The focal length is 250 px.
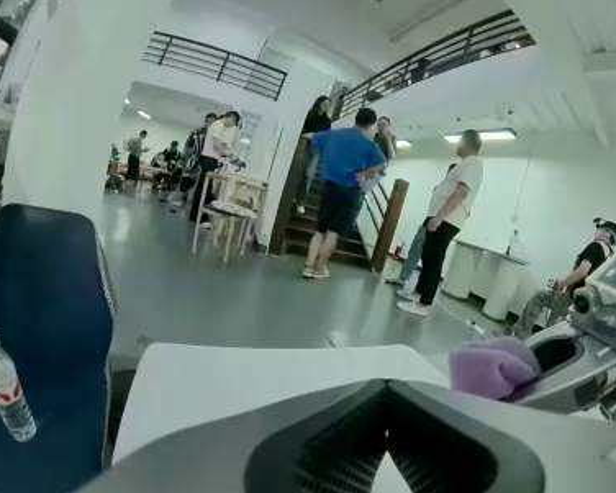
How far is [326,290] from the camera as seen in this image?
2.13 meters

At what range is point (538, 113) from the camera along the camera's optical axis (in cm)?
191.5

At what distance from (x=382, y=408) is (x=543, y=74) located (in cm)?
292.9

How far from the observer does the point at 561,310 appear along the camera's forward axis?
130.0 cm

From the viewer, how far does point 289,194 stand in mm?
2709

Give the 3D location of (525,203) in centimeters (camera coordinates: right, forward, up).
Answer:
(260.2, 225.3, 57.8)

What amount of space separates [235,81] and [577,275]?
22.414 feet

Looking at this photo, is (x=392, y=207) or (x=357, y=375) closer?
(x=357, y=375)

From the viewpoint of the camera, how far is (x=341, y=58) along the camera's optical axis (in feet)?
17.17

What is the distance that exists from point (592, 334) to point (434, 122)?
4218 millimetres

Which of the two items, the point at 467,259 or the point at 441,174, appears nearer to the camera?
the point at 467,259

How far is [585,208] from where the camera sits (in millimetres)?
1577

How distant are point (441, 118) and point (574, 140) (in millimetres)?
1915

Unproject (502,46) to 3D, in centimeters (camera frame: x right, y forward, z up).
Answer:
(211.6, 191.7, 253.2)

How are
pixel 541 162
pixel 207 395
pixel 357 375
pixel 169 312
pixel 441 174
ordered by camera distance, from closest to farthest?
pixel 207 395
pixel 357 375
pixel 169 312
pixel 541 162
pixel 441 174

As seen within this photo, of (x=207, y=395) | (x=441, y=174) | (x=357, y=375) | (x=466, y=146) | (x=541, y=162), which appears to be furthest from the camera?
(x=441, y=174)

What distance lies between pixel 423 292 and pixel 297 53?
6289 millimetres

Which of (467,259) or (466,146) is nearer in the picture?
(466,146)

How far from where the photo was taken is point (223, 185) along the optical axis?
114.08 inches

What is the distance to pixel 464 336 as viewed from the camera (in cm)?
164.6

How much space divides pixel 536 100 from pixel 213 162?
13.137 ft

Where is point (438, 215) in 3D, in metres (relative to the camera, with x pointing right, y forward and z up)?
(0.962, 1.674, 0.248)

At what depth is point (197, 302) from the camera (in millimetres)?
1478
